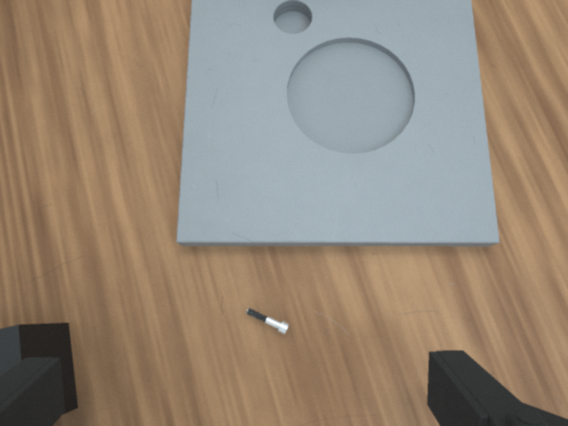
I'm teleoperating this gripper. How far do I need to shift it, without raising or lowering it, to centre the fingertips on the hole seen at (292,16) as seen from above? 15 cm.
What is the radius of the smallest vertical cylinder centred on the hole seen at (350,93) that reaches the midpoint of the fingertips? 12 cm.
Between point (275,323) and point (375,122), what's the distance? 9 cm.
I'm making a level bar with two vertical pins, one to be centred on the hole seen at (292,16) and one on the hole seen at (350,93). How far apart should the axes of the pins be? 4 cm.
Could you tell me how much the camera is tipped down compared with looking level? 77°.
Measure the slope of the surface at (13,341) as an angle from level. 0°.
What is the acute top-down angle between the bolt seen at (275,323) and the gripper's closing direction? 26°.
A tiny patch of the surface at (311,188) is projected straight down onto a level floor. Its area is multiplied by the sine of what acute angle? 90°.
